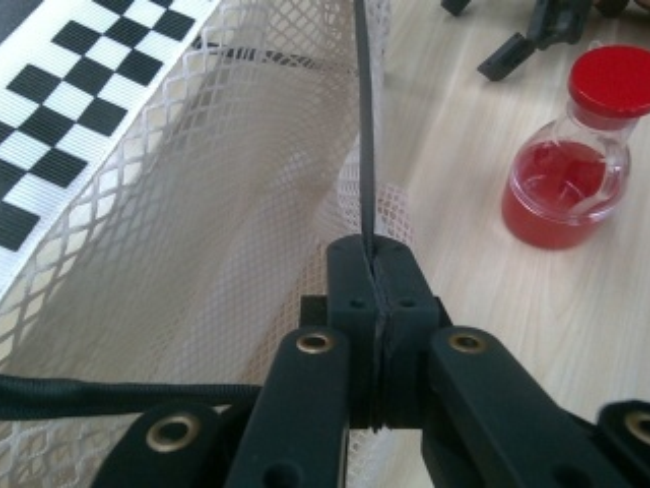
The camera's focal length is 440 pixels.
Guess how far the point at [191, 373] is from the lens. Approximately 260 mm.
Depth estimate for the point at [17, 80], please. The depth is 105 mm.
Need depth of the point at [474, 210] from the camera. 320 mm or so.
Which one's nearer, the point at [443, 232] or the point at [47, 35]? The closer one is the point at [47, 35].
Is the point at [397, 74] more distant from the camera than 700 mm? no
